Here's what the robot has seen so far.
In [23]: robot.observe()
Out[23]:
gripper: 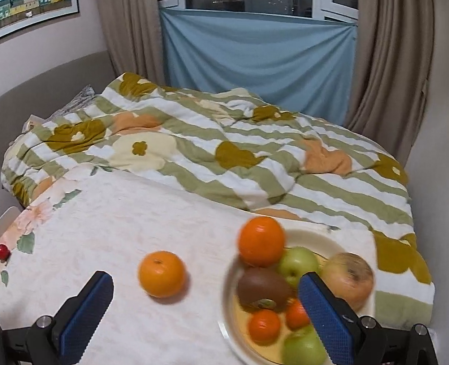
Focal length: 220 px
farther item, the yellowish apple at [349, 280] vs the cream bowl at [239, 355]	The yellowish apple
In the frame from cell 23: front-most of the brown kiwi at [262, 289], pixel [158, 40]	The brown kiwi at [262, 289]
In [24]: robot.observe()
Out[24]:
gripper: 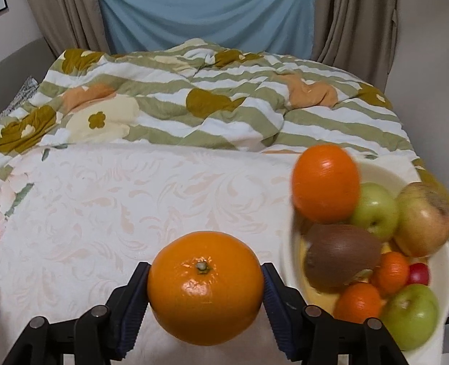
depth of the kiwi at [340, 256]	0.124 metres
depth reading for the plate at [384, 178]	0.198 metres
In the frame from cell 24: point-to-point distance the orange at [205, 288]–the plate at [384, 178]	0.223 metres
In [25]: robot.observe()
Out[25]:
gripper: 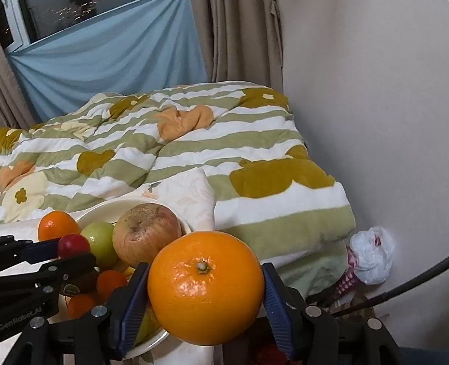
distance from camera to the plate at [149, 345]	0.142 metres
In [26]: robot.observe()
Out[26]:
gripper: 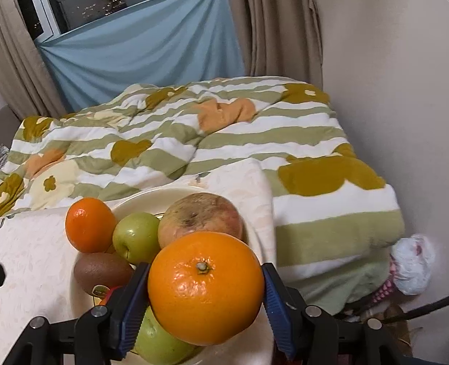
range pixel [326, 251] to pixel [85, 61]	1.690 metres
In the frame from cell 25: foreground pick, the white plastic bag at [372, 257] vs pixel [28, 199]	The white plastic bag at [372, 257]
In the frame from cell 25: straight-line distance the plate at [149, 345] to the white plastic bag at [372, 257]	0.571 metres
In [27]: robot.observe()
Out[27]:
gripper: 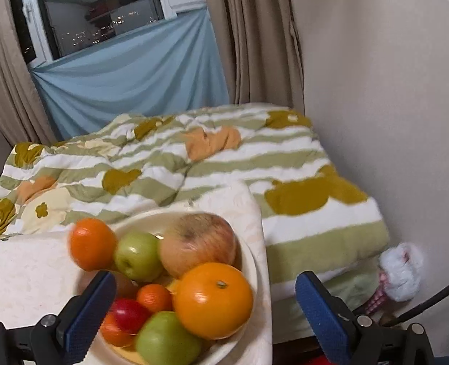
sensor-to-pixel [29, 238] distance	0.302 metres
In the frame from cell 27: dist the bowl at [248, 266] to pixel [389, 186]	0.624 metres
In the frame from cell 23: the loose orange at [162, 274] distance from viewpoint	0.222 metres
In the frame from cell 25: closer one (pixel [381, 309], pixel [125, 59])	Pixel [381, 309]
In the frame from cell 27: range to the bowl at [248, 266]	0.189 metres
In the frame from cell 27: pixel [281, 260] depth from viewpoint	0.373 metres
